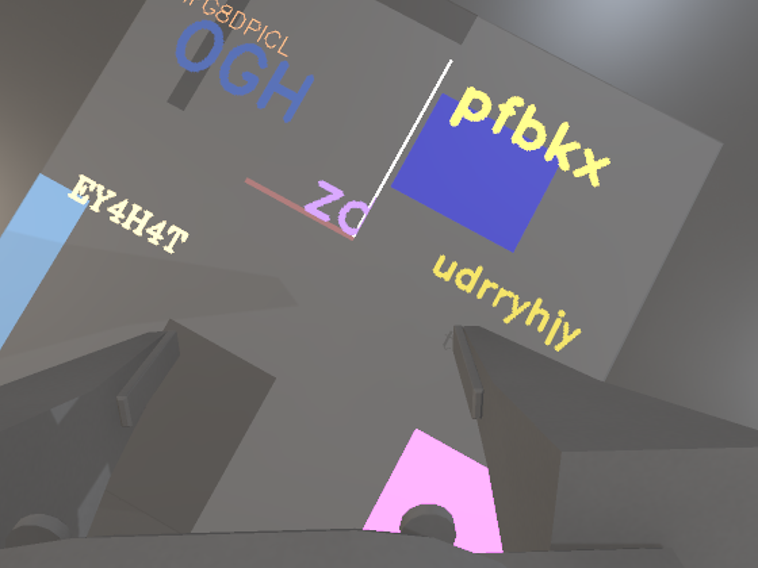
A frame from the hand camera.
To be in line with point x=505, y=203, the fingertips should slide 0.046 m to the right.
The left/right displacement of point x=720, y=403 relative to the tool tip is 0.143 m to the right.
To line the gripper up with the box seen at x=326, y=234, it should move 0.000 m to the right and 0.014 m up.
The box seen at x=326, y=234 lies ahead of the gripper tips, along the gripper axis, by 0.028 m.
